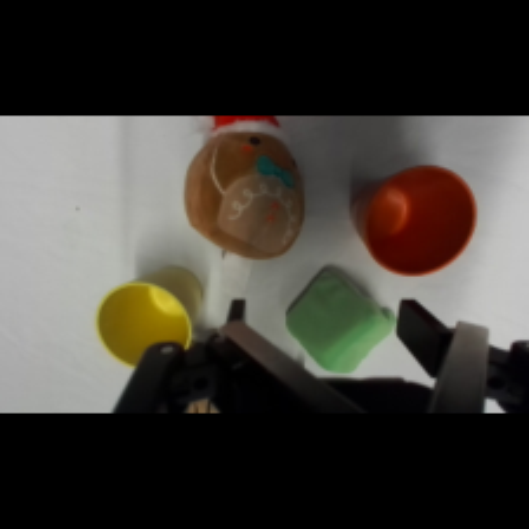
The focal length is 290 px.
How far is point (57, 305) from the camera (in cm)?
31.5
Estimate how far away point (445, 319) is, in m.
0.306
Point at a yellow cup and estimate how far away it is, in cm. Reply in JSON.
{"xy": [142, 322], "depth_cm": 28.4}
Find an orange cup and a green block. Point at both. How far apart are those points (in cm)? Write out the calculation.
Orange cup: at (416, 218), depth ≈ 26.5 cm
Green block: at (338, 319), depth ≈ 26.8 cm
Difference in the image plane ≈ 11.9 cm
Depth difference = 26.8 − 26.5 = 0.3 cm
Straight-line distance = √(difference in the image plane² + depth difference²) = √(11.9² + 0.3²) = 11.9 cm
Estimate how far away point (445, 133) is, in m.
0.258
